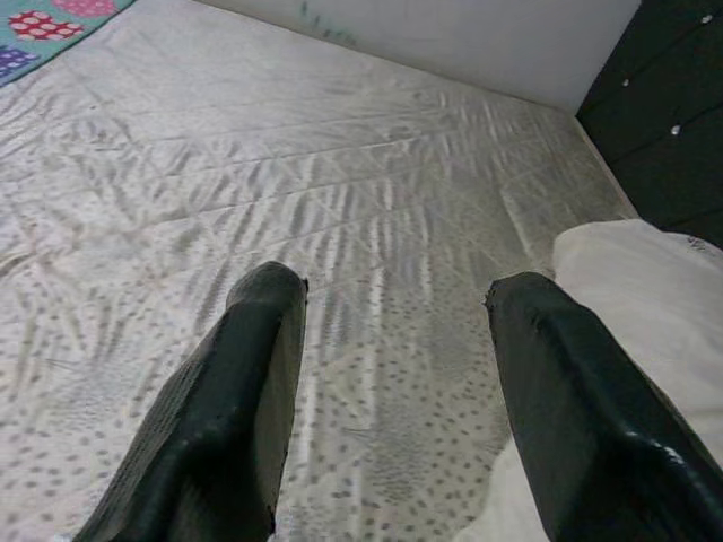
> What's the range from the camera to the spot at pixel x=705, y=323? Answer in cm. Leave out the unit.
50.6
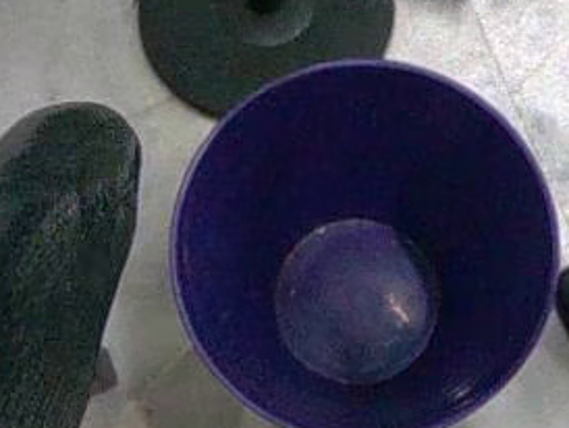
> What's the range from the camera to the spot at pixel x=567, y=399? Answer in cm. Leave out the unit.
79.8
